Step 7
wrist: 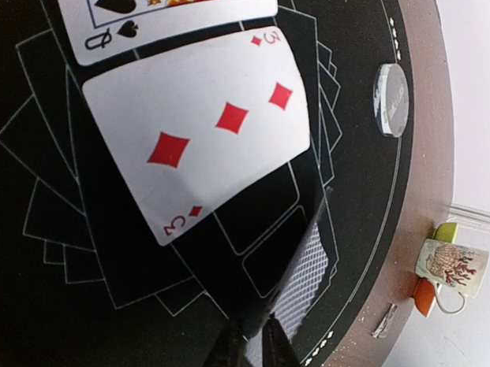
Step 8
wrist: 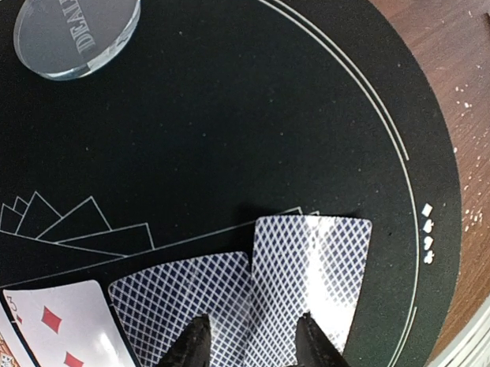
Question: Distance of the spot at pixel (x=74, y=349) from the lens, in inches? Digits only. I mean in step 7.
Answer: 2.8

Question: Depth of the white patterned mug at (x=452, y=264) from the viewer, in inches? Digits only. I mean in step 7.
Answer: 14.2

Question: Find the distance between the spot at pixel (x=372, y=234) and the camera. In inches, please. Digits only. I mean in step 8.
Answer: 4.9

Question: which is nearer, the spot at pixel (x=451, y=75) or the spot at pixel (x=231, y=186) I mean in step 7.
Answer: spot at pixel (x=231, y=186)

